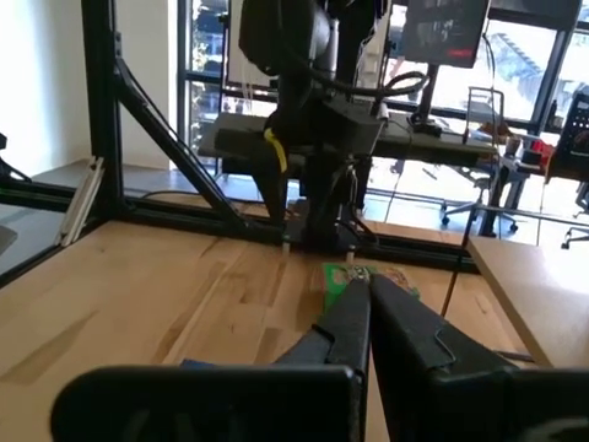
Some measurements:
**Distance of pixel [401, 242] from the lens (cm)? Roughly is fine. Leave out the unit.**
71

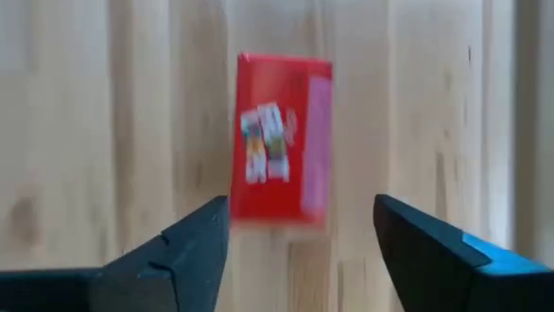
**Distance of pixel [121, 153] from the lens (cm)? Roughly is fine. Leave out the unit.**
23

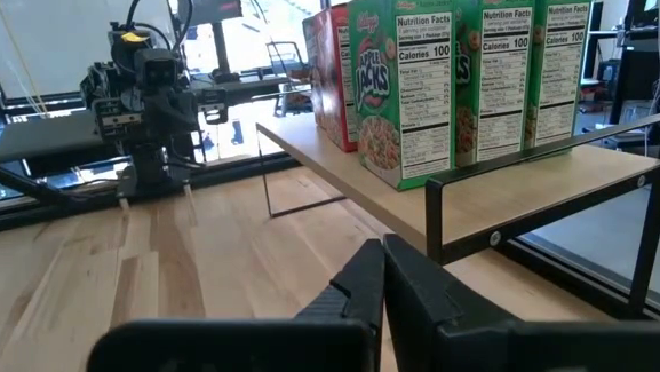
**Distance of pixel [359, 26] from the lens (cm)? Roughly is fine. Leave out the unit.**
24

